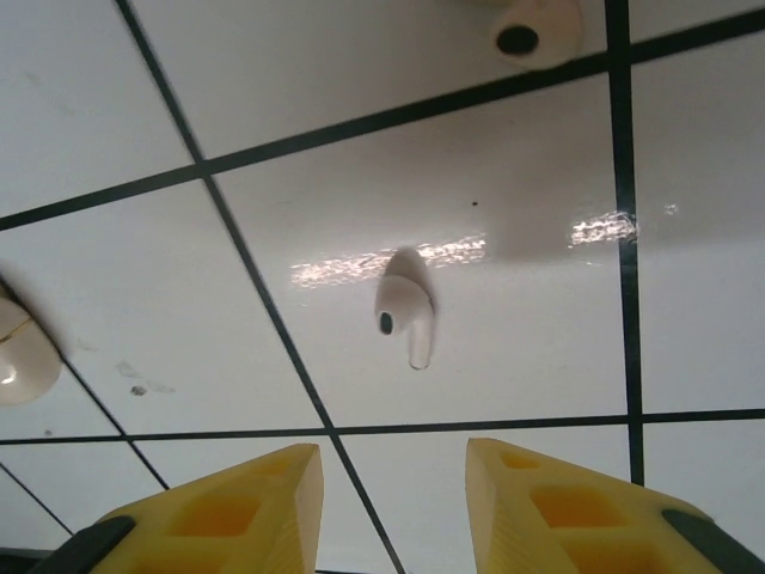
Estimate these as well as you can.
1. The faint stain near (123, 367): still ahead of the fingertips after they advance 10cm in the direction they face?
No
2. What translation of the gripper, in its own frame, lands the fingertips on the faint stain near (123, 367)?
10.0cm to the left, 3.3cm down, 7.8cm forward
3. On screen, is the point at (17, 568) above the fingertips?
No
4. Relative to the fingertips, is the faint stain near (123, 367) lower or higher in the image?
Higher
